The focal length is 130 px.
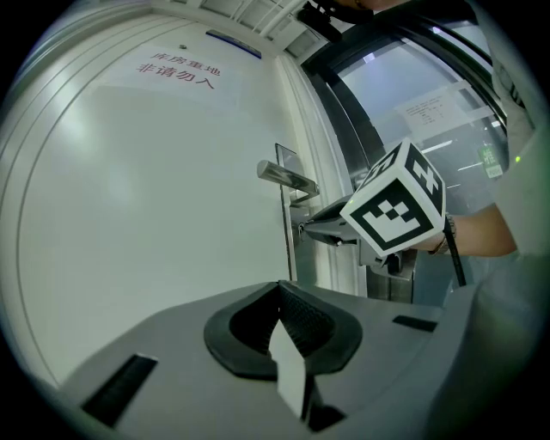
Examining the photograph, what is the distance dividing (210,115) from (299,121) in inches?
10.44

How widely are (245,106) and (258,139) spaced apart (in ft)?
0.322

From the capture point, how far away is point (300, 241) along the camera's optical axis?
0.802 ft

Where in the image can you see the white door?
(145,215)

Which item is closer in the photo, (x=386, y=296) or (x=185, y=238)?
(x=185, y=238)

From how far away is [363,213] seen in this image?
95mm

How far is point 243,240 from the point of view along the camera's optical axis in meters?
0.183

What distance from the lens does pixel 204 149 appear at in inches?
6.64

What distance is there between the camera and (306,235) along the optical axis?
256mm

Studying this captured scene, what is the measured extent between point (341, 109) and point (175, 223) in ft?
3.100

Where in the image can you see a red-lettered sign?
(176, 72)

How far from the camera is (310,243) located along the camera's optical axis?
0.262 metres

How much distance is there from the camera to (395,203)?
0.236 feet

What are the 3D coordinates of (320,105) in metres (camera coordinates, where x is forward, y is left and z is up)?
(0.519, -0.228, 0.578)

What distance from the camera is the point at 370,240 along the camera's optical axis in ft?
0.332

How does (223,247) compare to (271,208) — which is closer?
(223,247)

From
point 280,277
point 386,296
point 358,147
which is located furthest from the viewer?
point 358,147

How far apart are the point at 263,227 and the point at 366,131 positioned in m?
0.746

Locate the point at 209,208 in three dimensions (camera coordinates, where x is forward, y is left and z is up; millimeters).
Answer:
(160, 88, 13)
